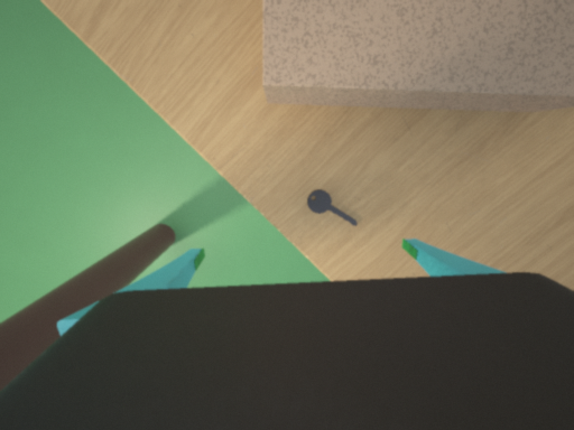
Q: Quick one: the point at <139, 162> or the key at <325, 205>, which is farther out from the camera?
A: the point at <139, 162>
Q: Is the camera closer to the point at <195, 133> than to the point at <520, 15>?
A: no
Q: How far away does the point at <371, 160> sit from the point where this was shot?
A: 21.4 cm
